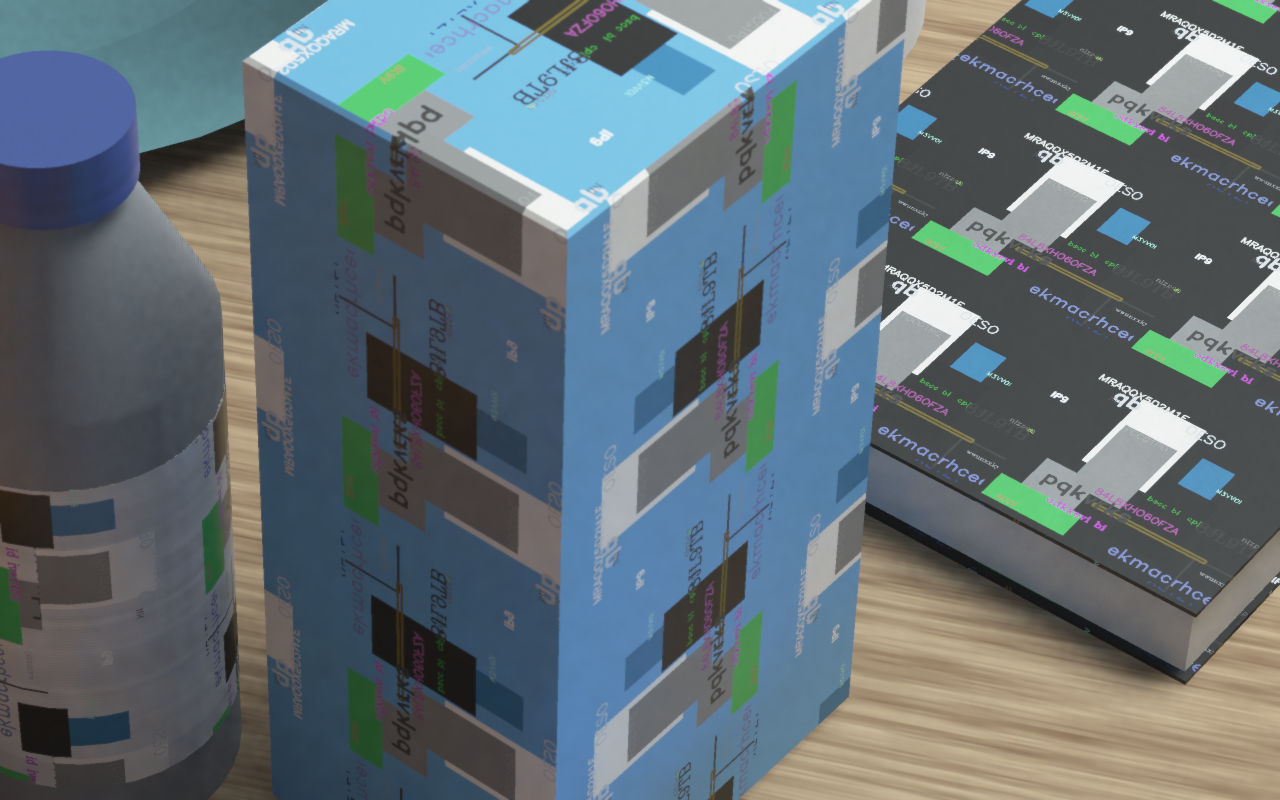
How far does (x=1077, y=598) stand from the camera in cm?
85.8

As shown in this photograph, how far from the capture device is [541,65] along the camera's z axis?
707 mm

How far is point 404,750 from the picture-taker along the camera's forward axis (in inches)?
30.88

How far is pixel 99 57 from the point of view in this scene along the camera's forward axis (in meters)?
0.967

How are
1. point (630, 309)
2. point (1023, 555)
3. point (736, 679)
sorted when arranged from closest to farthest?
1. point (630, 309)
2. point (736, 679)
3. point (1023, 555)

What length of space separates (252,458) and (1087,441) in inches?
6.38

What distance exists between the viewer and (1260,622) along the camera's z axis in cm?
86.1

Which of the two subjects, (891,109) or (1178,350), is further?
(1178,350)

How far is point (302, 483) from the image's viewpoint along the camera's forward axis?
2.494 feet

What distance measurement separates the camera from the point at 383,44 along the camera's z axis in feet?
2.328

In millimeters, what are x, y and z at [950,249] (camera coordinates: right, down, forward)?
(62, -30, 909)

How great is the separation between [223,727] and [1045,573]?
159mm

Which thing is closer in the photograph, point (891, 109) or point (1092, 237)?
point (891, 109)

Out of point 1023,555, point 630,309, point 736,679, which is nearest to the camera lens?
point 630,309

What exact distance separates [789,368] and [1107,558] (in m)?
0.112

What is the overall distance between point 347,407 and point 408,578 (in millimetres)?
34

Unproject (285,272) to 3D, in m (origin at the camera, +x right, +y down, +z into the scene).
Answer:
(-0.057, -0.020, 0.730)

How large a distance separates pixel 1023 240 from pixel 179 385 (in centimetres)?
22.4

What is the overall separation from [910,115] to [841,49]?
220 millimetres

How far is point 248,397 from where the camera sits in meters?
0.900

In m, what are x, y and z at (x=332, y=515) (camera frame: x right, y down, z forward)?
(-0.051, 0.019, 0.759)

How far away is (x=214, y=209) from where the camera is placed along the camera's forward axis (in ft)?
3.088

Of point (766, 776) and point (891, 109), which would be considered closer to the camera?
point (891, 109)
